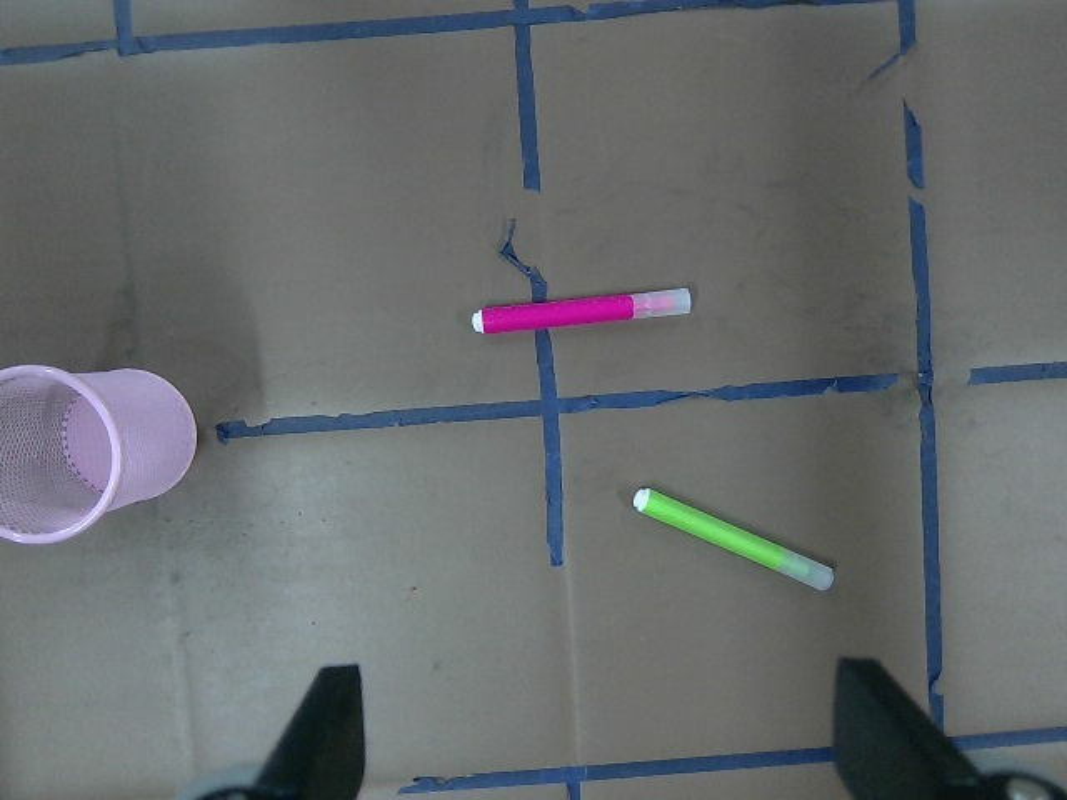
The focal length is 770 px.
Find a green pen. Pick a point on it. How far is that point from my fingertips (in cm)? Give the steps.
Where the fingertips would meet: at (595, 685), depth ≈ 16.0 cm
Green pen: at (654, 504), depth ≈ 47.7 cm
Forward = object depth - fingertip depth = 47.7 - 16.0 = 31.7 cm
Right of the fingertips ≈ 5.8 cm
Down from the fingertips ≈ 0.7 cm
Total distance = √(forward² + right² + down²) = √(31.7² + 5.8² + 0.7²) = 32.2 cm
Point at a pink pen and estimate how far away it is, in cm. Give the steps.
Position in the image: (672, 300)
Opposite edges: (472, 322), (691, 300)
Apparent size = √((691 - 472)² + (322 - 300)²) = 220 px
True size ≈ 13.6 cm
Distance from the camera = focal length · true size / apparent size = 770 · 13.6 / 220 = 47.6 cm
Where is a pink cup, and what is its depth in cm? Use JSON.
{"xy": [94, 442], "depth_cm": 47.8}
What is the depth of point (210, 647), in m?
0.490
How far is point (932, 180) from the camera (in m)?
0.481
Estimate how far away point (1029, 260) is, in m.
0.484
